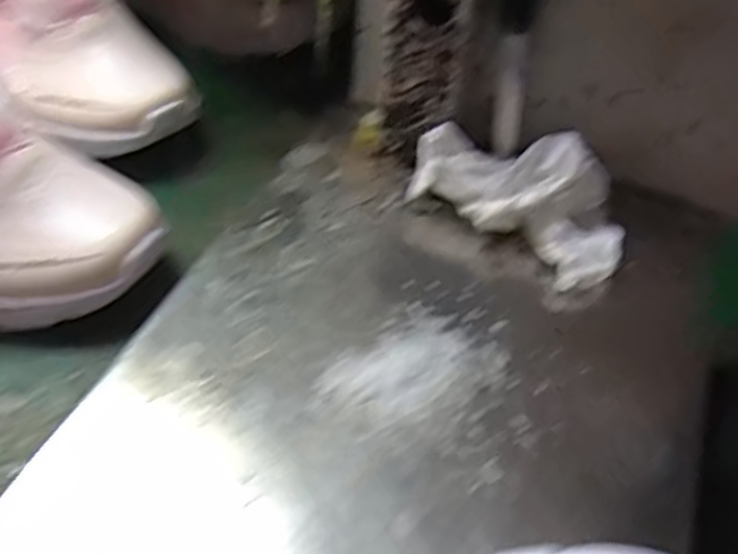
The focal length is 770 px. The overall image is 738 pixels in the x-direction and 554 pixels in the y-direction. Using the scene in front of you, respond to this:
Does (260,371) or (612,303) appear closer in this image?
(260,371)

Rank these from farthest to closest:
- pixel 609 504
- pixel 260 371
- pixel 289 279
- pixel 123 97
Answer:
pixel 123 97 → pixel 289 279 → pixel 260 371 → pixel 609 504

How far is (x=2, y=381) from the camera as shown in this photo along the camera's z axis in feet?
1.144

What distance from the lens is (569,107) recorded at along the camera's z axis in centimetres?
40.2

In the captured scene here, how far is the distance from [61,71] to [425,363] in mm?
268

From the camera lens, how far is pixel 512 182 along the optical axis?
15.00 inches

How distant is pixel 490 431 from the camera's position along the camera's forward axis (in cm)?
31.0

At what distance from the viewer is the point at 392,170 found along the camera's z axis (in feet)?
1.372

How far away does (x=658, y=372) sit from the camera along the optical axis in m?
0.344

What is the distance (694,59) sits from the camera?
0.363 meters

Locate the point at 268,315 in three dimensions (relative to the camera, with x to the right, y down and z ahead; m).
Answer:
(-0.045, 0.017, 0.343)

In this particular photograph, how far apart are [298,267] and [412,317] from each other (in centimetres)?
6.0

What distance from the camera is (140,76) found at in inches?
17.11

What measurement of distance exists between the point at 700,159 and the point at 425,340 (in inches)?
7.42

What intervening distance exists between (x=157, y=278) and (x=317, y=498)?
157mm

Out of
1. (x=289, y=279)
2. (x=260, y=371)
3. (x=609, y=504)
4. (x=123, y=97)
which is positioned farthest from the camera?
(x=123, y=97)

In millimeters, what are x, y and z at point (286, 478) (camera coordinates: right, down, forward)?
(-31, 76, 289)

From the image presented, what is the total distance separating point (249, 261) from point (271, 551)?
14.2cm

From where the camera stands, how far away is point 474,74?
1.352 ft

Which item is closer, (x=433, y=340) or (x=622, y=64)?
(x=433, y=340)

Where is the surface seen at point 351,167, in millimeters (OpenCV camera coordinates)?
(-10, -60, 417)

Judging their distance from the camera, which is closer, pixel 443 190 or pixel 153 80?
pixel 443 190

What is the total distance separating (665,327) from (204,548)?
0.756 ft
